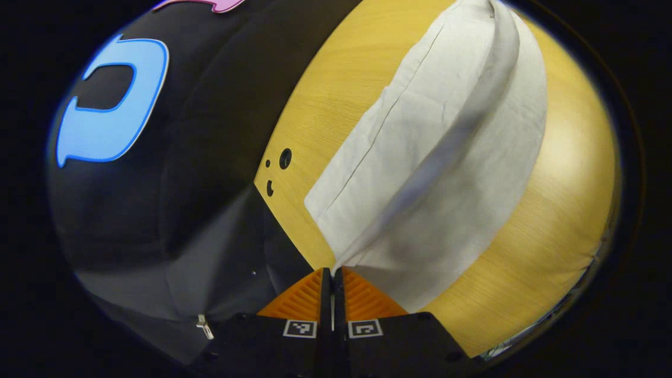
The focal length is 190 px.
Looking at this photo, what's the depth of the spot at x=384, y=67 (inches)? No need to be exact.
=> 11 inches.
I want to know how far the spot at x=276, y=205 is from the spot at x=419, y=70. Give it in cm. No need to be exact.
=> 45 centimeters.
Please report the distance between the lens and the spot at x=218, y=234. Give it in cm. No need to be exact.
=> 48 centimeters.
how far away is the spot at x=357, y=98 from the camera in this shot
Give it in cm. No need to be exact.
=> 32 centimeters.
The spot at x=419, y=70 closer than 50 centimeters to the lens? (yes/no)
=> Yes.
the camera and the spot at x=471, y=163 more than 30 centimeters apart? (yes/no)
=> No.
